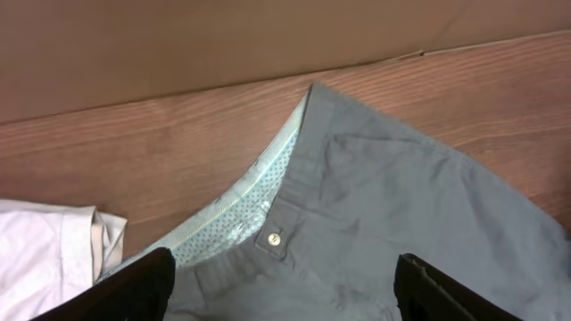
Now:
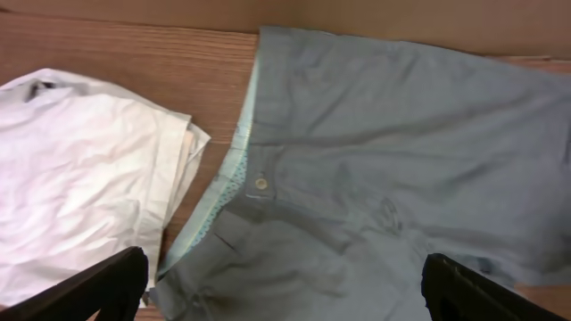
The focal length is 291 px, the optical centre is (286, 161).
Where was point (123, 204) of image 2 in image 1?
out of view
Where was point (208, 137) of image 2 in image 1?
[124, 221]
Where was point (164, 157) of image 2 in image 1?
[73, 262]
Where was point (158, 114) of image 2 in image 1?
[52, 218]
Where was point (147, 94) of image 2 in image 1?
[42, 195]
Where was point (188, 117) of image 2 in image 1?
[91, 209]
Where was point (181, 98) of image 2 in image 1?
[83, 188]
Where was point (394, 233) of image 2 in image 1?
[343, 257]
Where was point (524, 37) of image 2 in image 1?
[396, 44]
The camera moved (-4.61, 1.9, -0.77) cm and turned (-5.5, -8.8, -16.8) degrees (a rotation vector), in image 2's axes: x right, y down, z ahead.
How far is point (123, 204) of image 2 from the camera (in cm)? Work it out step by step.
Match in image 1: out of view, so can't triangulate
Estimated depth ≈ 34.3 cm
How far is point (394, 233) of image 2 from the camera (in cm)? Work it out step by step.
Match in image 1: (343, 257)
Lens distortion: small
With the camera's turn undone = (343, 257) rotated by (5.5, 8.8, 16.8) degrees = (361, 249)
Shift in x = 361 − 394 = -33 px
Pixels from centre = 361 − 286 = 75 px
Depth = (focal length × move right − pixels from centre × move ahead) / shift = (291 × (-4.61) − 75 × (-0.77)) / (-33) = (-1341.51 − (-57.75)) / (-33) = -1283.76 / (-33) = 38.9 cm
